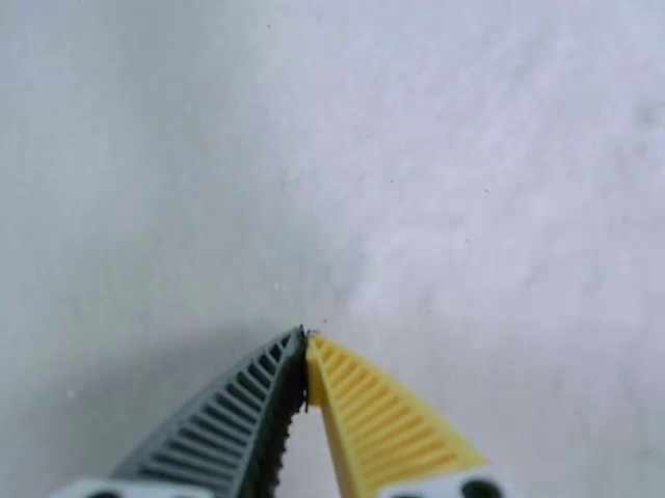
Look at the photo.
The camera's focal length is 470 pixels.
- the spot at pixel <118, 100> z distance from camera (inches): 6
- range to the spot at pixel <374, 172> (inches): 6
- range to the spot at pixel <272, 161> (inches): 6
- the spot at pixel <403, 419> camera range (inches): 4
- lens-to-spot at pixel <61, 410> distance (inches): 6
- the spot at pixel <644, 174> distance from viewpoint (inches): 6
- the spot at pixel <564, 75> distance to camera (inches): 6
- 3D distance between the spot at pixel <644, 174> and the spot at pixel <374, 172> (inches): 3
